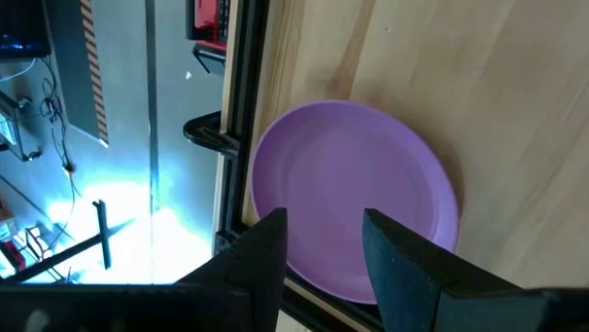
- From this vantage point, how far off is pixel (343, 253)?
[A] 0.82m
[B] 0.32m
[C] 0.51m
- B
- Would you say pixel (53, 223) is behind pixel (131, 271), depth-wise, from the camera's view?
[A] Yes
[B] No
- A
- what is distance of pixel (480, 255) to the camera
[A] 0.49m
[B] 0.13m
[C] 0.25m
- C
- What's the range from the camera to pixel (352, 227)?
[A] 0.31m
[B] 0.15m
[C] 0.21m
[D] 0.10m
- A
